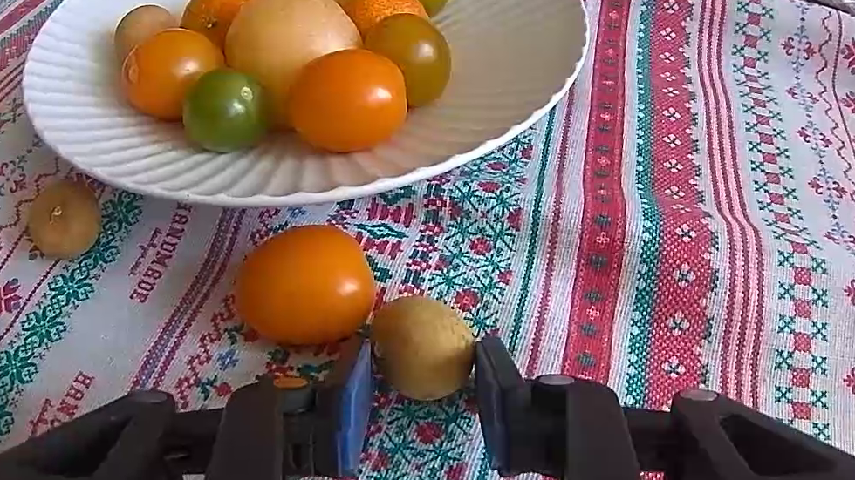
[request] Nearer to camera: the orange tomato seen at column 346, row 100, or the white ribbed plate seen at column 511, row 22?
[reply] The orange tomato is nearer.
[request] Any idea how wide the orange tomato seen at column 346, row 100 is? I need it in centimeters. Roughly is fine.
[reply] Around 4 centimeters, I'd say.
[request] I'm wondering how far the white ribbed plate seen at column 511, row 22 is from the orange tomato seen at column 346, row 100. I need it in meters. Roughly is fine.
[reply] Best guess: 0.09 meters.
